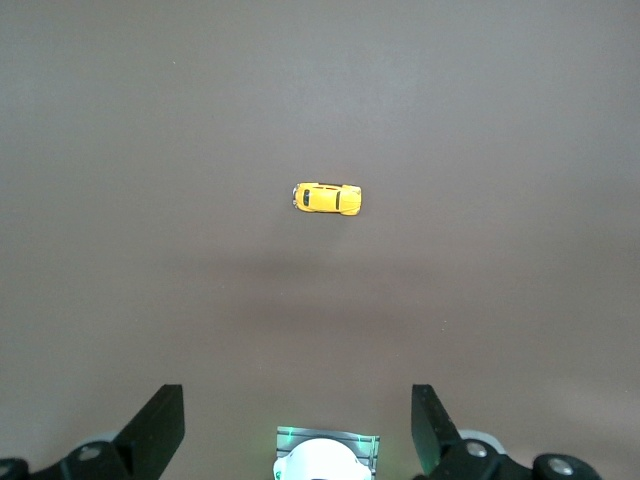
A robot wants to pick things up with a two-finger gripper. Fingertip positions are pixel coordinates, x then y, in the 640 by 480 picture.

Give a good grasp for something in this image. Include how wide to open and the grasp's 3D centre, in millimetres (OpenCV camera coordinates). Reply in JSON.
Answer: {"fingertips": [[325, 216], [328, 178]], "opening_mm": 62, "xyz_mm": [7, -76, 631]}

